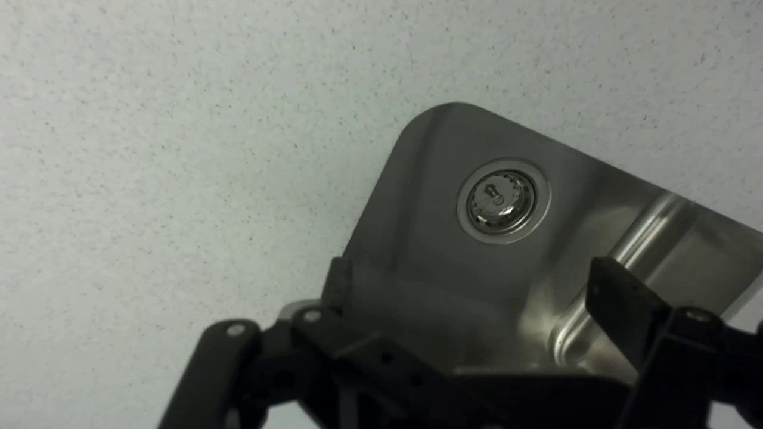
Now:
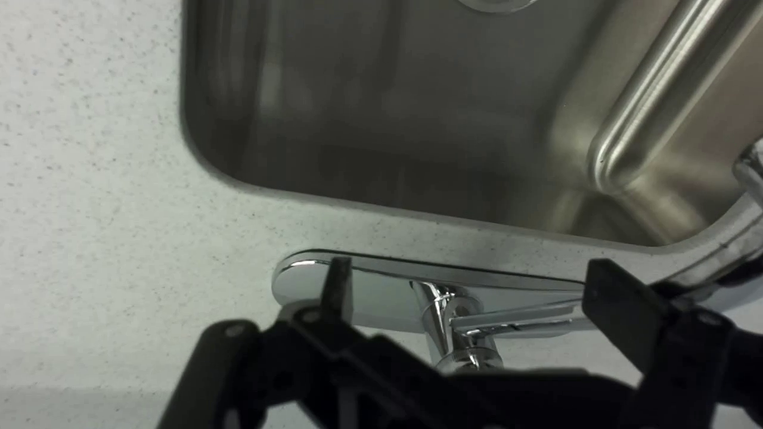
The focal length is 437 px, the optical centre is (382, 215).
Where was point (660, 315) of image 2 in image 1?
on the gripper
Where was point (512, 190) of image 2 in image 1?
[494, 359]
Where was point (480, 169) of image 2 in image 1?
[472, 340]
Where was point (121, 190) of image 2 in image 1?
hidden
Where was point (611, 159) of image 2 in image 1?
[566, 344]
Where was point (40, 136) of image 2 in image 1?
hidden
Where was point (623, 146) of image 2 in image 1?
[574, 335]
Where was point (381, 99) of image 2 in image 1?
[409, 286]
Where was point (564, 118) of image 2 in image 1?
[533, 310]
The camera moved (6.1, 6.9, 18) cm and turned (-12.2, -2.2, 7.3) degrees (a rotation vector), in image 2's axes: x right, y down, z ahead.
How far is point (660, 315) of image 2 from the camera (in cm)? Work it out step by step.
Match in image 1: it moves with the camera, so can't triangulate
Depth ≈ 12.0 cm
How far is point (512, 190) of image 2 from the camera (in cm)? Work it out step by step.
Match in image 1: (494, 359)
Lens distortion: small
Corrected for the turn = (494, 359) rotated by (12.2, 2.2, -7.3) degrees = (518, 247)
Disparity in y = 247 - 190 = 57 px
Pixels from centre = 247 - 215 = 32 px
Depth = (focal length * move down - pixels from centre * move ahead) / disparity = (437 * 6.9 - 32 * 18) / 57 = (3015.3 - 576) / 57 = 2439.3 / 57 = 42.8 cm
